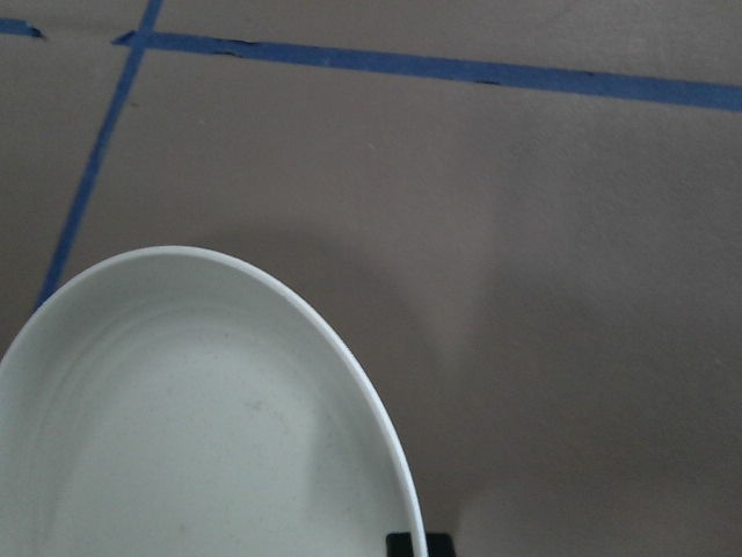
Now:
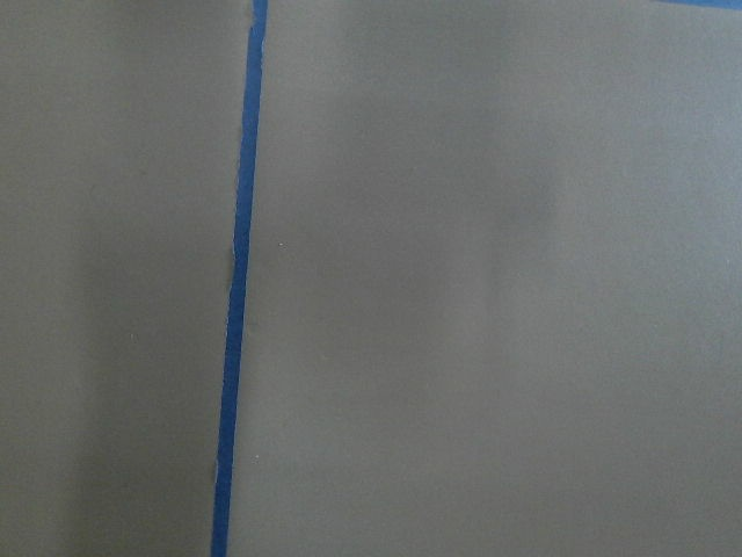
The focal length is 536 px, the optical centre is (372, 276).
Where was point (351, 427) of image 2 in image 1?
out of view
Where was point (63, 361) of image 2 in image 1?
out of view
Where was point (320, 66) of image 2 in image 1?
out of view
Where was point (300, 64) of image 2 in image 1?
out of view
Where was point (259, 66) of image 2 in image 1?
out of view
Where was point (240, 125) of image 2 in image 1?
out of view
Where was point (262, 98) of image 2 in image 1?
out of view
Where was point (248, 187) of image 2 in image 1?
out of view
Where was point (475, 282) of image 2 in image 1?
out of view
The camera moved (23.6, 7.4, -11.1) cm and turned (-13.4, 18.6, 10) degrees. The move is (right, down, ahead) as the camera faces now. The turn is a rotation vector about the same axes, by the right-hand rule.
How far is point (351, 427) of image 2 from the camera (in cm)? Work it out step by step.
Same point in image 1: out of view, so can't triangulate
Depth ≈ 33.7 cm
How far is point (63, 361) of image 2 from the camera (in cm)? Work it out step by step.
Same point in image 1: out of view, so can't triangulate
Depth ≈ 33.0 cm
